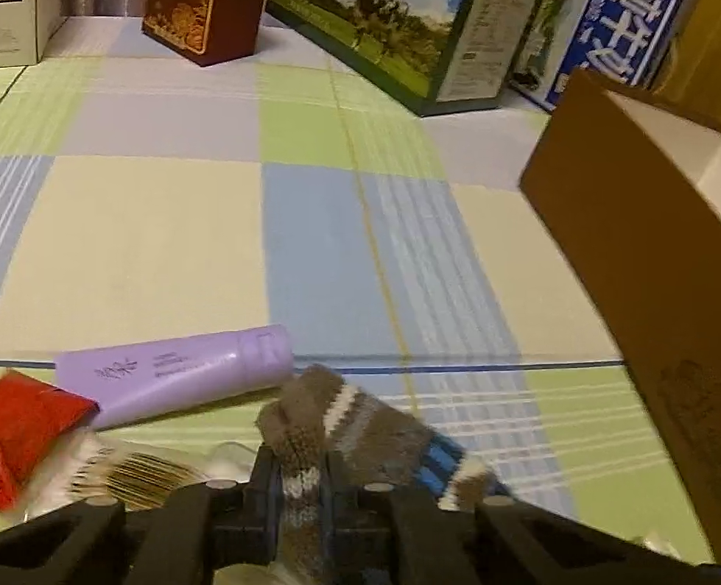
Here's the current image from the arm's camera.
Range to the smooth lilac tube at (171, 373)?
22.9 cm.
depth check: the checked tablecloth at (186, 229) beyond the spot at pixel (208, 38)?
No.
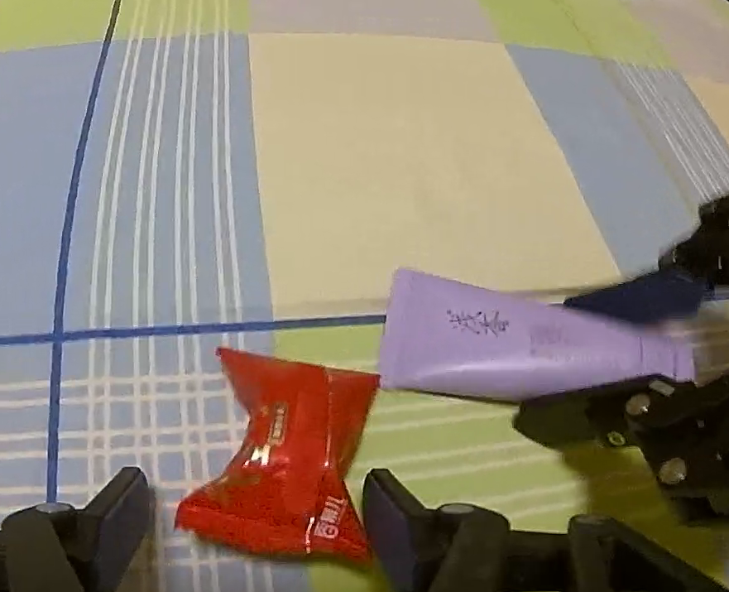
Range to the checked tablecloth at (357, 136)?
26.1 cm.
depth check: the tube at (505, 335) beyond the red snack packet at (274, 475)?
Yes.
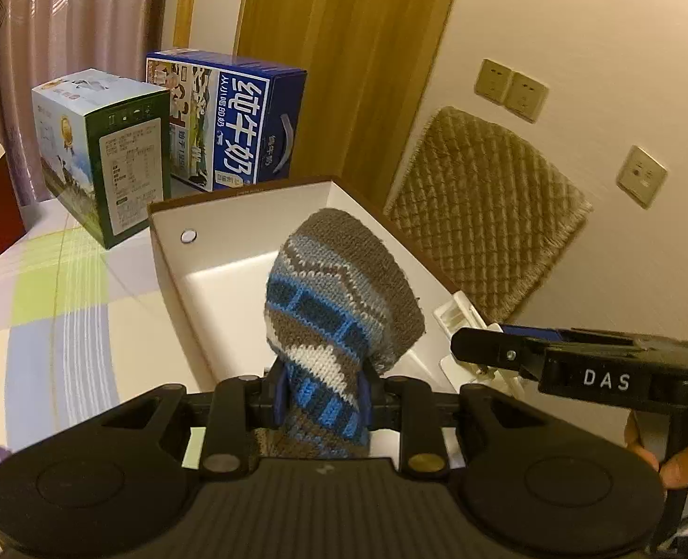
Range to the spot at pixel (392, 71)?
70.4 cm.
depth check: the striped sock at (334, 304) beyond the checked worktop at (53, 309)?
No.
